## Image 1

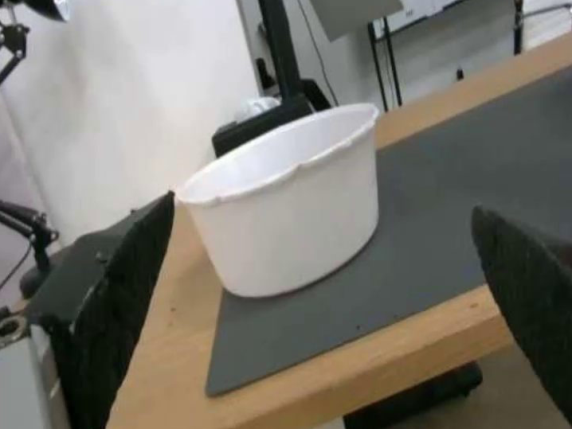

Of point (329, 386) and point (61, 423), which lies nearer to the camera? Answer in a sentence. Point (61, 423) is the nearer one.
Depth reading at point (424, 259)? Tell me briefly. 34.6 cm or so.
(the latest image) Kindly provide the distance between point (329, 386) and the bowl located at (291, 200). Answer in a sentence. My estimate is 12.4 cm.
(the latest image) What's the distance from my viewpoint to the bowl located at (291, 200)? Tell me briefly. Around 34.2 cm.
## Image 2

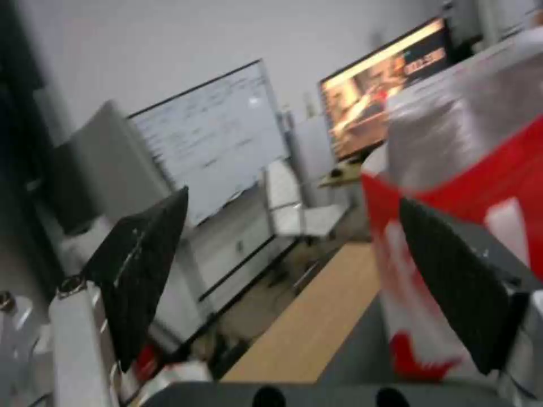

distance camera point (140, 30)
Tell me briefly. Somewhere near 266.8 cm.
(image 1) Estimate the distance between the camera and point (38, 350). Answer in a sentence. I'd say 7.3 cm.
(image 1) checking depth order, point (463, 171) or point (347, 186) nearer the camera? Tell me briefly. Should be point (347, 186).
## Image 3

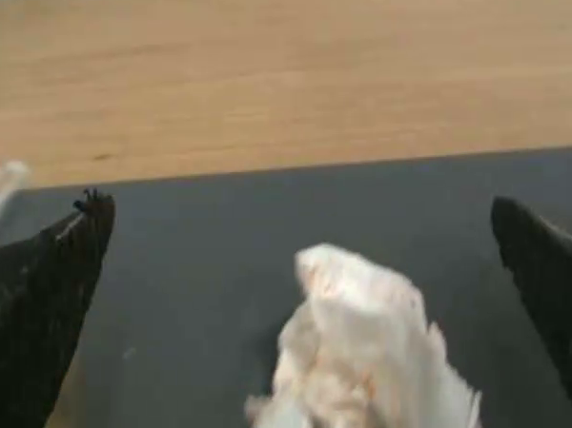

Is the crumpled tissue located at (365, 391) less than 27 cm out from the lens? yep
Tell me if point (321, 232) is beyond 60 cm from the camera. nope
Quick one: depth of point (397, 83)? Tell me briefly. Approximately 33.5 cm.
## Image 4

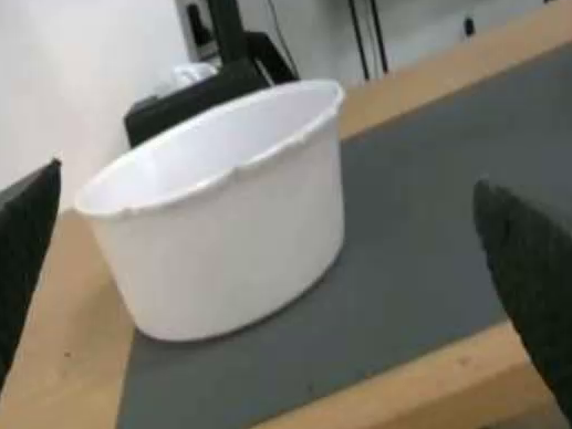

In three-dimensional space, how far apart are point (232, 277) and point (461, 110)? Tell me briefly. Approximately 35.5 cm.
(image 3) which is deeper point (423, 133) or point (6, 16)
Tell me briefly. Looks like point (6, 16).
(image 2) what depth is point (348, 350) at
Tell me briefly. Around 57.1 cm.
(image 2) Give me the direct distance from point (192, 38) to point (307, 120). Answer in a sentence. My estimate is 160.9 cm.
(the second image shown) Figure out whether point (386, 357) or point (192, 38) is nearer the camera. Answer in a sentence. That would be point (386, 357).
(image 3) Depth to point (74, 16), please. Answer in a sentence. Its depth is about 38.5 cm.
